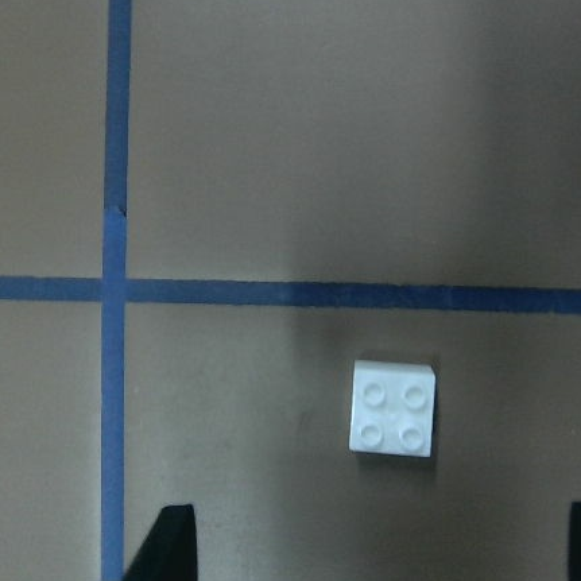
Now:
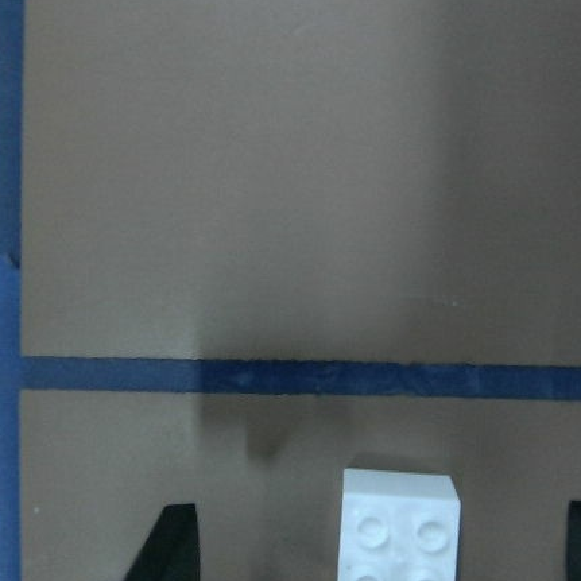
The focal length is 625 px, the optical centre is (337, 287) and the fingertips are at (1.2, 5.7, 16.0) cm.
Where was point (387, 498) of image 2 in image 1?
[385, 372]
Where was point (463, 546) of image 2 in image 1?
[439, 416]
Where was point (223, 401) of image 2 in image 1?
[270, 311]
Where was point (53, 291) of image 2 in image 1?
[150, 233]
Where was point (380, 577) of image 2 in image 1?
[379, 426]
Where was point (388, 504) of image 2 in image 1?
[386, 376]
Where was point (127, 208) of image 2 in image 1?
[203, 174]
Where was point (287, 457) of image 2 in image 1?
[316, 352]
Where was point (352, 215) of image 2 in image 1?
[361, 179]
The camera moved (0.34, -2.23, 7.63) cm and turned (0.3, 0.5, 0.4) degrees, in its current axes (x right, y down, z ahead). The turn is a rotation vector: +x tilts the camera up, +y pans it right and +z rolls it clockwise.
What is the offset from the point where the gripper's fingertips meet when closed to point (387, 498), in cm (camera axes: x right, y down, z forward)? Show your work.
In image 1: (385, 372)
Lens distortion: small
Corrected for the turn = (385, 372) rotated by (-0.3, -0.5, -0.4) degrees = (380, 375)
Shift in y = 375 - 498 = -123 px
Pixels from centre = 375 - 287 = 88 px
Depth = (focal length × move down - pixels from centre × move ahead) / shift = (625 × (-2.23) - 88 × 7.63) / (-123) = (-1393.75 - 671.44) / (-123) = -2065.19 / (-123) = 16.8 cm
Right of the camera = (x - centre x) × depth / focal length = (387 - 337) × 16.8 / 625 = 1.3 cm
Down from the camera = (y - centre y) × depth / focal length = (498 - 287) × 16.8 / 625 = 5.7 cm
From the fingertips = (right, down, depth) - fingertips = (1.3, 5.7, 16.8) - (1.2, 5.7, 16.0) = (0.1, 0.0, 0.8) cm
Between the fingers? maybe
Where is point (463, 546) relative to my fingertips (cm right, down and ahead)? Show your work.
In image 1: (439, 416)
Lens distortion: small
Corrected for the turn = (439, 416) rotated by (-0.3, -0.5, -0.4) degrees = (434, 419)
Shift in y = 419 - 546 = -127 px
Pixels from centre = 419 - 287 = 132 px
Depth = (focal length × move down - pixels from centre × move ahead) / shift = (625 × (-2.23) - 132 × 7.63) / (-127) = (-1393.75 - 1007.16) / (-127) = -2400.91 / (-127) = 18.9 cm
Right of the camera = (x - centre x) × depth / focal length = (463 - 337) × 18.9 / 625 = 3.8 cm
Down from the camera = (y - centre y) × depth / focal length = (546 - 287) × 18.9 / 625 = 7.8 cm
From the fingertips = (right, down, depth) - fingertips = (3.8, 7.8, 18.9) - (1.2, 5.7, 16.0) = (2.6, 2.1, 2.9) cm
Between the fingers? no
